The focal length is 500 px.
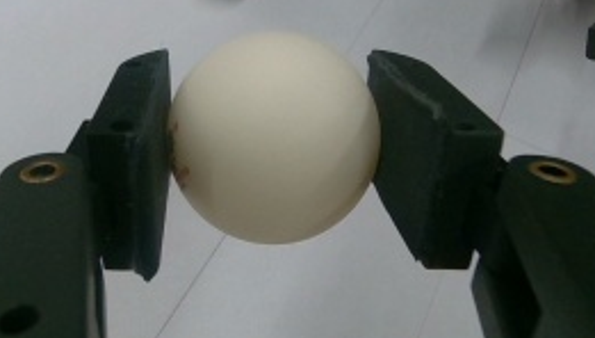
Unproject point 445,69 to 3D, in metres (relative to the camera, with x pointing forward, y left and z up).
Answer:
(0.304, -0.087, 0.060)

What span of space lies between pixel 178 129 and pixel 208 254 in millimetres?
131

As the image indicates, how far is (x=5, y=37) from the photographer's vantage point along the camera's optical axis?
272mm

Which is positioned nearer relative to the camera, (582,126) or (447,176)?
(447,176)

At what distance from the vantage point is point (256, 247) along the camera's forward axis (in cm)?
22.5

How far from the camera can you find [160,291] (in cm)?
20.7

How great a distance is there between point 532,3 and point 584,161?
0.13 meters

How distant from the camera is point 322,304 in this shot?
216 millimetres

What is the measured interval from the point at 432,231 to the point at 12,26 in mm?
289

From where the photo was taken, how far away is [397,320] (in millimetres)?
217

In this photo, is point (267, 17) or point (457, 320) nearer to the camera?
point (457, 320)

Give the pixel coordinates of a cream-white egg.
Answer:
[274,138]

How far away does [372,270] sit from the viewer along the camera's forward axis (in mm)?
228

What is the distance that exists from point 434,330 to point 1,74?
25.5 cm

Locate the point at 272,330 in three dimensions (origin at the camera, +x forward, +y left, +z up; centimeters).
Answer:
(20.7, 1.1, -6.5)

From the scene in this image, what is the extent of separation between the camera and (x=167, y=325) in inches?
7.89

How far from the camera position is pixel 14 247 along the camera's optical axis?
0.06 metres

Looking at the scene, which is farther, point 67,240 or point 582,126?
point 582,126
